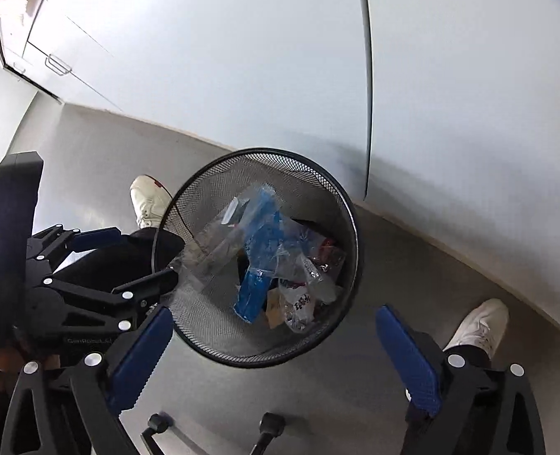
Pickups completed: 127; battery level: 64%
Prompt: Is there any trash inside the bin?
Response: Yes, there is.

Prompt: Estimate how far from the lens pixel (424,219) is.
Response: roughly 36.0 cm

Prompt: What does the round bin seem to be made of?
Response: It seems to be made of black metal mesh.

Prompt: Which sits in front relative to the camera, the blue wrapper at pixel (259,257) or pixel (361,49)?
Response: pixel (361,49)

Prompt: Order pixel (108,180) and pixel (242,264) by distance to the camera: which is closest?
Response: pixel (242,264)

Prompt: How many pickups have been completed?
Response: 127 pickups

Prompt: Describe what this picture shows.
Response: A round mesh bin holding plastic wrappers and other trash is seen from above on a grey floor beside white panels, with black and blue gripper parts and a person's light-coloured shoes also in view.

